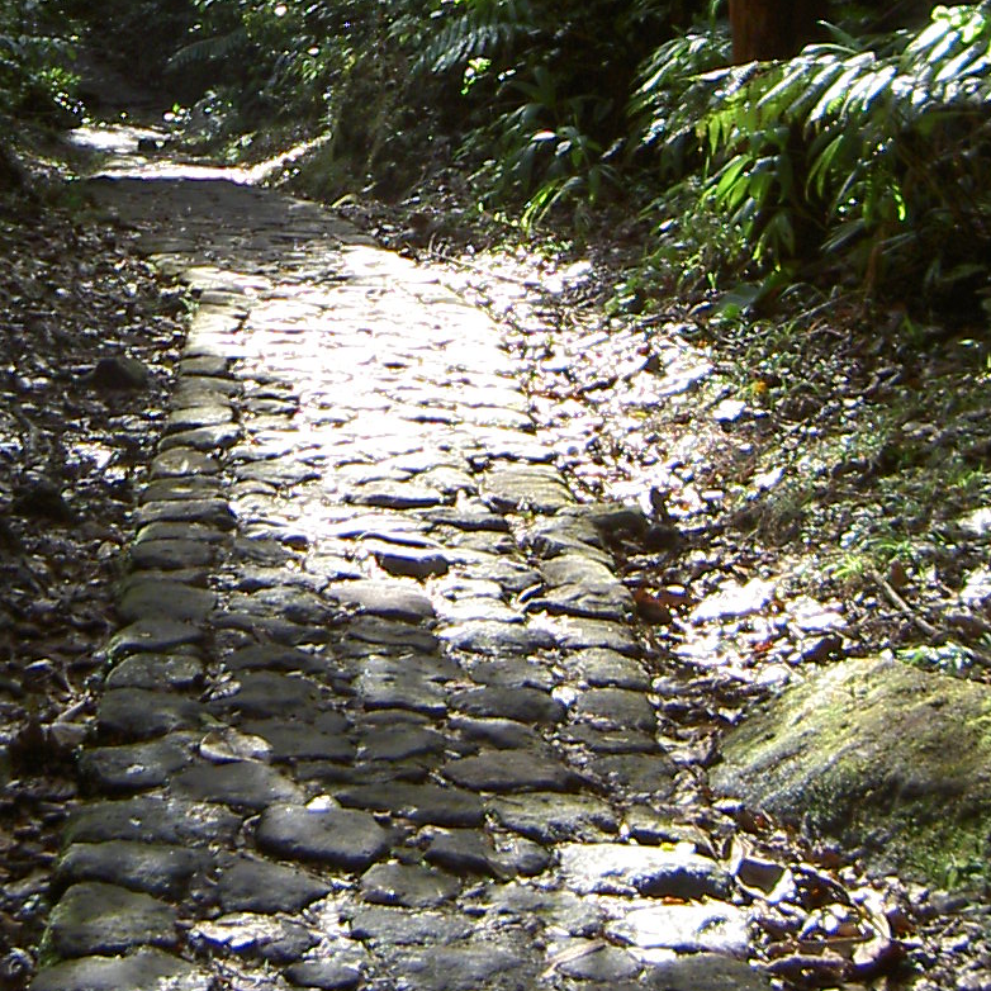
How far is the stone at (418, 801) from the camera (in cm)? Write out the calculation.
Opposite edges: (336, 797), (481, 808)
True size ≈ 23.0 cm
Apparent size = √((481 - 336)² + (808 - 797)²) = 145 px
Focal length ≈ 2820 px
Distance from the camera = focal length · true size / apparent size = 2820 · 23.0 / 145 = 447.3 cm
